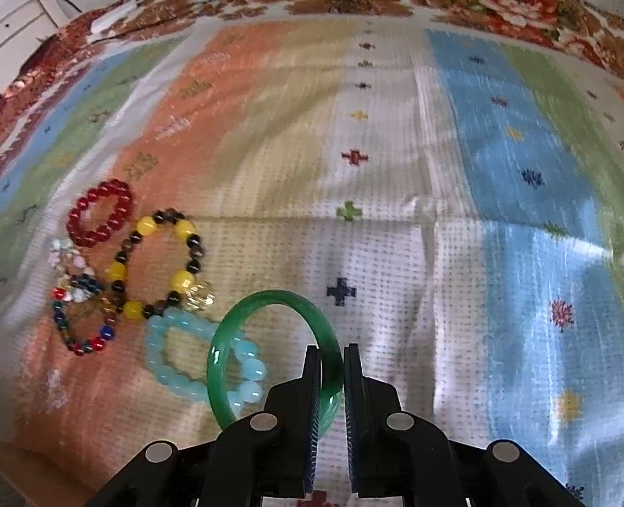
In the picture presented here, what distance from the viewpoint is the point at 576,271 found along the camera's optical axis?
17.8 cm

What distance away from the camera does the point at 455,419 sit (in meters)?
0.142

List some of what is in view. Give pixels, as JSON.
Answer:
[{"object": "light blue bead bracelet", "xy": [184, 351]}, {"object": "green bangle", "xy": [250, 323]}]

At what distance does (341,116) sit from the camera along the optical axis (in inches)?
10.99

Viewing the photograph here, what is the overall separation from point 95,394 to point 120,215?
0.141 metres

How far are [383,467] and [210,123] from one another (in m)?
0.314

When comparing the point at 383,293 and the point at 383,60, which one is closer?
the point at 383,293

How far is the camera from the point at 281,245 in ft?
0.681

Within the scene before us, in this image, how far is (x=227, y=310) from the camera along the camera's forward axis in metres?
0.191

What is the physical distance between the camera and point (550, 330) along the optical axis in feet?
0.526

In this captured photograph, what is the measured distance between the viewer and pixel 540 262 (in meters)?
0.179

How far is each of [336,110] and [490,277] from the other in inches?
7.74

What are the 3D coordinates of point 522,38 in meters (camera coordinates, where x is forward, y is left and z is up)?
(0.419, -0.356, 0.390)

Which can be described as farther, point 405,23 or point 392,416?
point 405,23

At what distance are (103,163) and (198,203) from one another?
15.3cm

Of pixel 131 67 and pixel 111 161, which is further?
pixel 131 67

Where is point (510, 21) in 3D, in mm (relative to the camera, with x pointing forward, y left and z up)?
(453, -366, 460)

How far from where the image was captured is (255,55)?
1.235 ft
